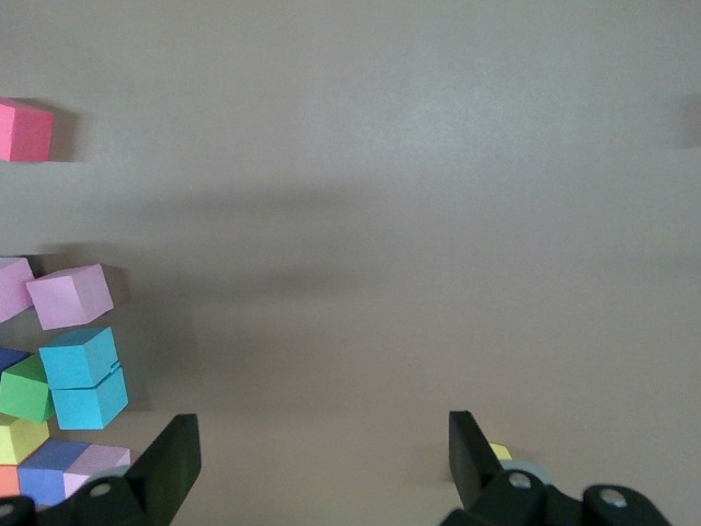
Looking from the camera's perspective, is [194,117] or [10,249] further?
[10,249]

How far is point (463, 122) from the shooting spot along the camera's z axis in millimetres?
502

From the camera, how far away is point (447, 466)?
62.0 centimetres

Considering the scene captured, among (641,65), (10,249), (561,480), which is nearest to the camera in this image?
(641,65)

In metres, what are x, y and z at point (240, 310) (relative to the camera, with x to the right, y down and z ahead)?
(-0.152, 0.062, 0.571)

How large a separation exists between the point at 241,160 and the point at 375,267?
0.21 meters

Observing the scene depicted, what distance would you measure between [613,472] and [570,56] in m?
0.57

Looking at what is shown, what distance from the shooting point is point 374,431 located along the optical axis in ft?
2.00

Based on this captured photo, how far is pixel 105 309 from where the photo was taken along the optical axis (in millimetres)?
558

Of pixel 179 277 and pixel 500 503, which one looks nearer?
pixel 500 503

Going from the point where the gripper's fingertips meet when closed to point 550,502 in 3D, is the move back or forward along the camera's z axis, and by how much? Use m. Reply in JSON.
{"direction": "back", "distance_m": 0.065}

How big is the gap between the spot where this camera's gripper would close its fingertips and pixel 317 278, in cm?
39.6

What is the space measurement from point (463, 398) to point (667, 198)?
361mm

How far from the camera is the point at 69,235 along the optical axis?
1.817 feet

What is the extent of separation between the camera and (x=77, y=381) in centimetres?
53.4

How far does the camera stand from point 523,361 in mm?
574

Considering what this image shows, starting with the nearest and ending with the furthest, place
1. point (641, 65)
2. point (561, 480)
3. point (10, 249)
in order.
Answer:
point (641, 65)
point (10, 249)
point (561, 480)

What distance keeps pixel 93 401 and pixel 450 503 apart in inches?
20.67

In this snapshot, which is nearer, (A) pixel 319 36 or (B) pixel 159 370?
(A) pixel 319 36

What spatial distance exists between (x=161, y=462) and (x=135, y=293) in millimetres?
511

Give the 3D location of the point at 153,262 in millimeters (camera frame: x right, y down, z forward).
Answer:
(-264, -3, 559)

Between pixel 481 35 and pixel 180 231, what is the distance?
43.5 centimetres

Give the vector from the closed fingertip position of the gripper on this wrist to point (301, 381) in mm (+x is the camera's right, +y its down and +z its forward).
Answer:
(-61, 104, 430)

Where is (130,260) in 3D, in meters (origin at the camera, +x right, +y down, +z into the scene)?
(-0.295, -0.006, 0.559)

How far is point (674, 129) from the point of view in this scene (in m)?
0.49

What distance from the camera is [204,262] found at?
0.56m

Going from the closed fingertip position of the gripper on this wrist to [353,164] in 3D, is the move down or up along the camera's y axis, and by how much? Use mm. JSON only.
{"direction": "up", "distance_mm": 182}
